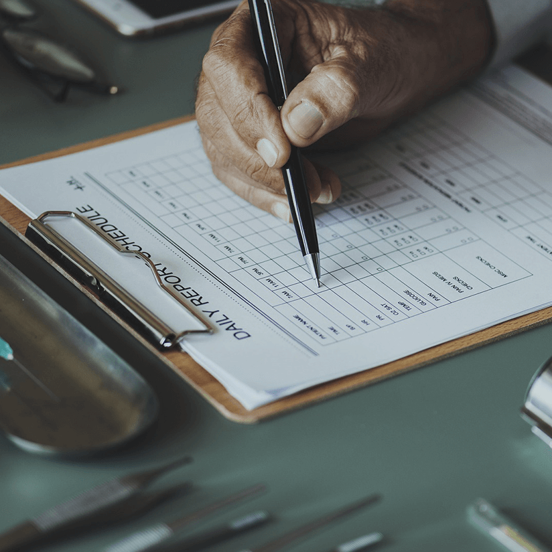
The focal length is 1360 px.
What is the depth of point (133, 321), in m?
0.568
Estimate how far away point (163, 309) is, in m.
0.574
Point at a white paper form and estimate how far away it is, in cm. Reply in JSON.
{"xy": [384, 236], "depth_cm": 64.6}
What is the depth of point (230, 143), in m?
0.655
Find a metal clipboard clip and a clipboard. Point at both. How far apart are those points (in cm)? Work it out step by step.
Metal clipboard clip: pixel (106, 282), depth ≈ 57.9 cm
Clipboard: pixel (345, 381), depth ≈ 55.2 cm
Offset across the image ≈ 10.8 cm
Depth offset = 57.9 - 55.2 = 2.7 cm
Distance = sqrt(offset across the image^2 + depth offset^2) = sqrt(10.8^2 + 2.7^2) = 11.1 cm
